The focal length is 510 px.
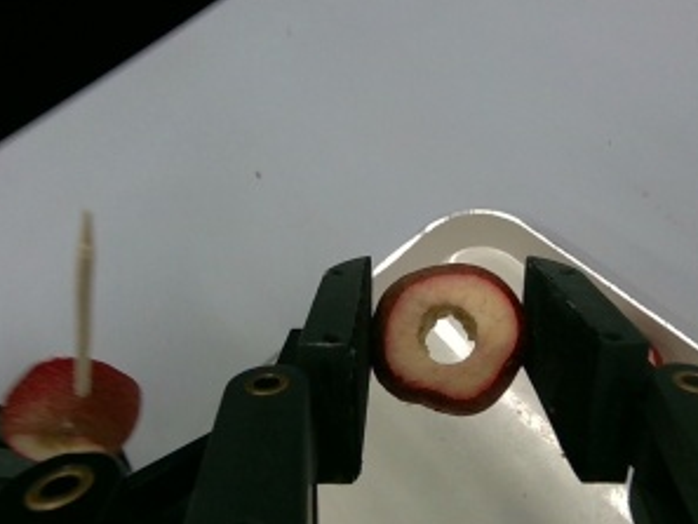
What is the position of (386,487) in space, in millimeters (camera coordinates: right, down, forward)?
(14, 81, 182)

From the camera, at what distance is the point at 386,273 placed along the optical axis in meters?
0.216

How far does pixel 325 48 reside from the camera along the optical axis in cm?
35.6

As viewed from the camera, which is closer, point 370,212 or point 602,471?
point 602,471

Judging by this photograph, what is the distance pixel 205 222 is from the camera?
0.300 meters

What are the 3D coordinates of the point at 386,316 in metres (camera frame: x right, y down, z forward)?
(0.006, 0.009, 0.081)

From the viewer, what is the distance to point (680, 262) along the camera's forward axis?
0.612 ft

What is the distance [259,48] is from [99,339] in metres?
0.234

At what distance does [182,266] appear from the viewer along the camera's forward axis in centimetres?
28.6

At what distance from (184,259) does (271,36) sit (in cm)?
19.9

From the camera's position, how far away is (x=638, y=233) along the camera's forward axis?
0.199 m

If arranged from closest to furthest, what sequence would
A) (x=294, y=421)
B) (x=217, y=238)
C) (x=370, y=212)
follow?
(x=294, y=421) < (x=370, y=212) < (x=217, y=238)

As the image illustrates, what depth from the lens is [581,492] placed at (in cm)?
15.7

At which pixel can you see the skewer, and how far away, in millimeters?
(85, 301), 292 millimeters

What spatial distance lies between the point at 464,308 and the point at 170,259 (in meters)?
0.243

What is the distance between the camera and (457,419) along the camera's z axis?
0.185 m

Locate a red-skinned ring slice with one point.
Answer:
(450, 337)

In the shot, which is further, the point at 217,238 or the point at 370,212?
the point at 217,238

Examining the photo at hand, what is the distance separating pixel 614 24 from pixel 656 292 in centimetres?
17.0
